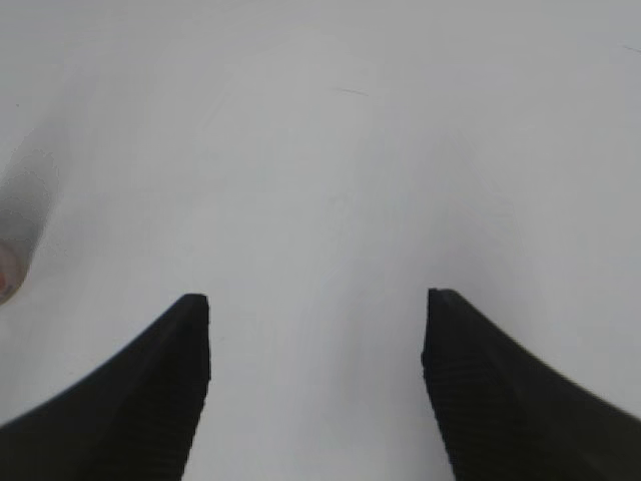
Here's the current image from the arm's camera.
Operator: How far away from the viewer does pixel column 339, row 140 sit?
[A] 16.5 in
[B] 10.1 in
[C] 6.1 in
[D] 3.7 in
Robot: [A] 16.5 in
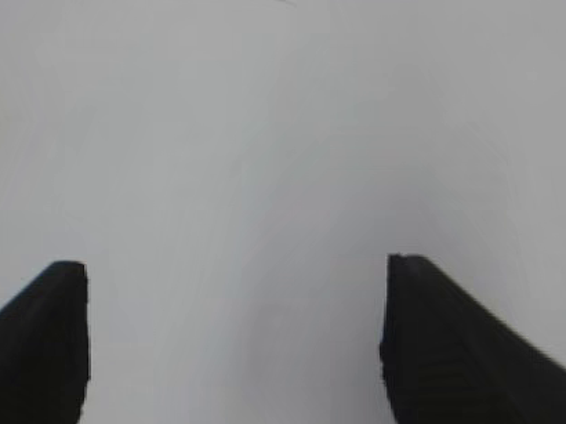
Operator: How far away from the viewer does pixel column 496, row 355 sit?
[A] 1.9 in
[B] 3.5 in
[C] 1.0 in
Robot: [B] 3.5 in
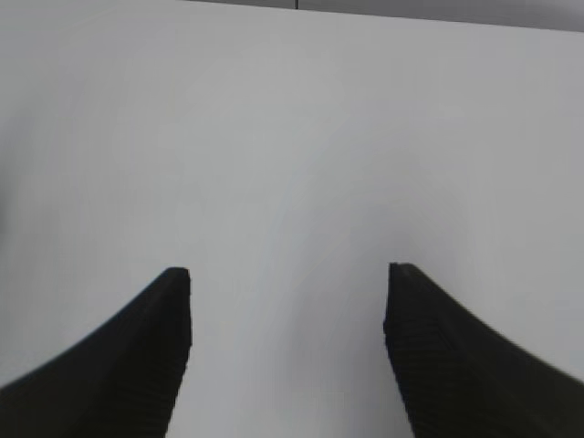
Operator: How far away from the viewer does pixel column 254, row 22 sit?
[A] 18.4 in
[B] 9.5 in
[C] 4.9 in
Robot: [A] 18.4 in
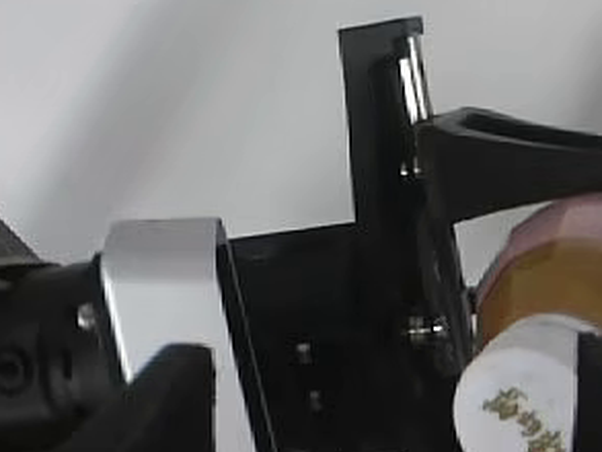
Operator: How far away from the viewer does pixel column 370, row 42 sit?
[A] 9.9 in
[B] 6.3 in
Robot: [A] 9.9 in
